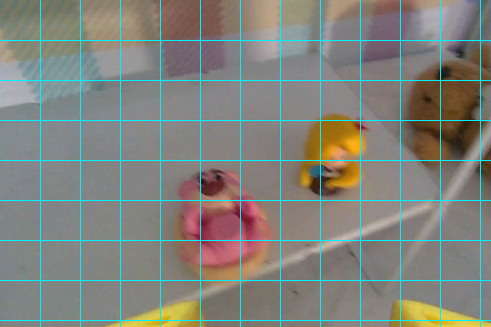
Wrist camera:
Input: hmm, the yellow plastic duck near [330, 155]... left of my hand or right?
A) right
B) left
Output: A) right
